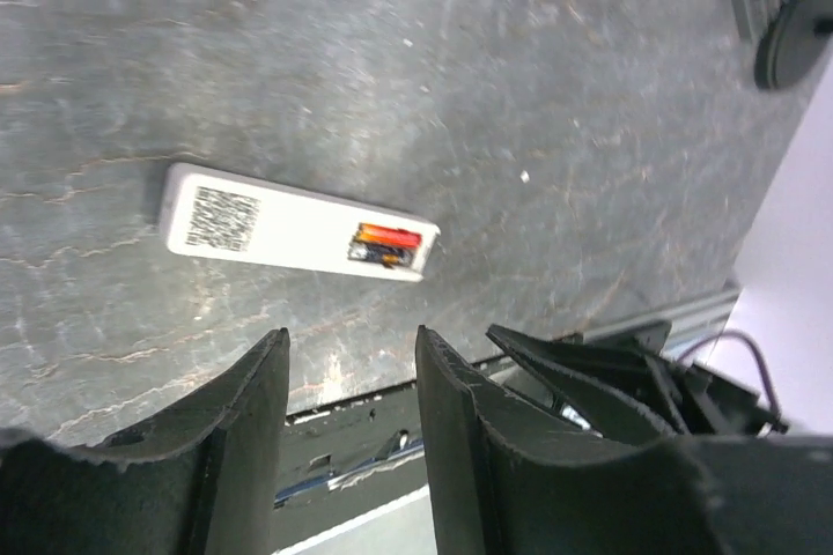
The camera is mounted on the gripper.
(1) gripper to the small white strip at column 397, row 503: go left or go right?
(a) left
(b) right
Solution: (b)
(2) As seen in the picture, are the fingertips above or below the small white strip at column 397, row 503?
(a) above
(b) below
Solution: (a)
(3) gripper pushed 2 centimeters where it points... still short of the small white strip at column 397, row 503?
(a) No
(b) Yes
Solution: (b)
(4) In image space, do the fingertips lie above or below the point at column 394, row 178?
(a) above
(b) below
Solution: (b)
